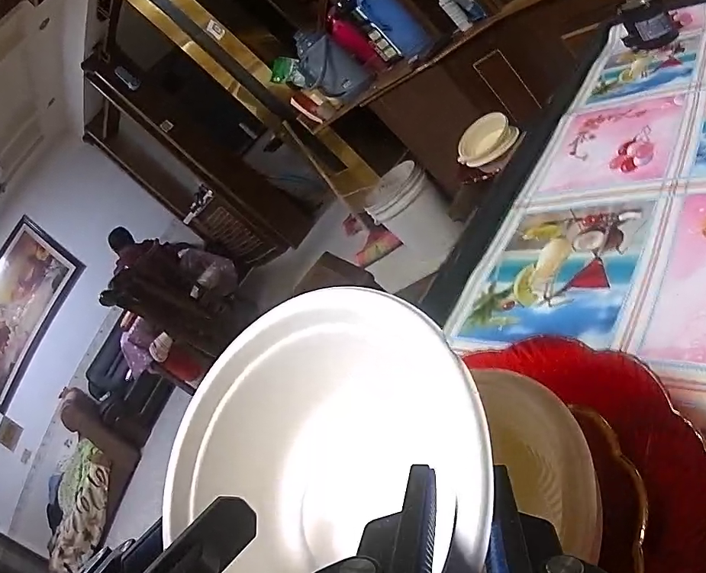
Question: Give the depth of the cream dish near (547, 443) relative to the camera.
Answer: 13.9 centimeters or so.

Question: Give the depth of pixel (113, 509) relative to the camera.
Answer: 356.3 centimeters or so.

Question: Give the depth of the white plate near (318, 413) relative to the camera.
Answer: 16.6 centimeters or so.

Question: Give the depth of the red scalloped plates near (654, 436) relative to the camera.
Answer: 13.9 centimeters or so.

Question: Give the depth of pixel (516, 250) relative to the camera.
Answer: 34.8 centimeters or so.

